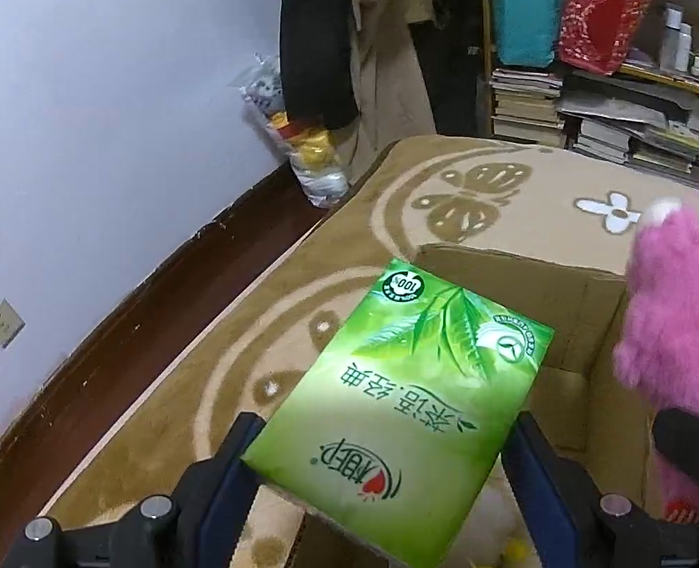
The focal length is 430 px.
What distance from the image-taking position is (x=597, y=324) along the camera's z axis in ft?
0.86

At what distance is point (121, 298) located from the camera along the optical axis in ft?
3.50

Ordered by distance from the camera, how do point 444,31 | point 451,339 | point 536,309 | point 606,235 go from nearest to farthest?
point 451,339
point 536,309
point 606,235
point 444,31

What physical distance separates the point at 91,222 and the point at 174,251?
0.930 ft

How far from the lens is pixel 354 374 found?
0.10 m

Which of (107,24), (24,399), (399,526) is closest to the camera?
(399,526)

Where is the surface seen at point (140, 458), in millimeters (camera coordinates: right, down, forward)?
(-189, 151, 331)

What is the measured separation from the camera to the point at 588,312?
260 mm

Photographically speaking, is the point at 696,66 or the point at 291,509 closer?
the point at 291,509

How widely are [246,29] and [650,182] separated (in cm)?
108.1

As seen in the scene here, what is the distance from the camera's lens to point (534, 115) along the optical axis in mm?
1057

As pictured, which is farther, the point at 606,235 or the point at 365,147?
the point at 365,147

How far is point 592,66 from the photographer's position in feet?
2.75

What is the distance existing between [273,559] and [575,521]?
0.26m

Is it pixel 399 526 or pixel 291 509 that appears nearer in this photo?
pixel 399 526

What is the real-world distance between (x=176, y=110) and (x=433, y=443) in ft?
3.76

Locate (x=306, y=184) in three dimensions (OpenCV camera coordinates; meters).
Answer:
(-0.133, -0.307, 1.311)

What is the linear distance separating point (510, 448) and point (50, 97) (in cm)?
105.9

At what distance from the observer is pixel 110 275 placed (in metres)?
1.02

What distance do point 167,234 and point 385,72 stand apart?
0.74 m

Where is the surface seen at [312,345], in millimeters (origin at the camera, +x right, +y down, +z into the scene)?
(-34, 56, 393)

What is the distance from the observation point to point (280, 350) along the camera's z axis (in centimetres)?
39.6

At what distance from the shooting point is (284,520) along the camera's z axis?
0.28 metres
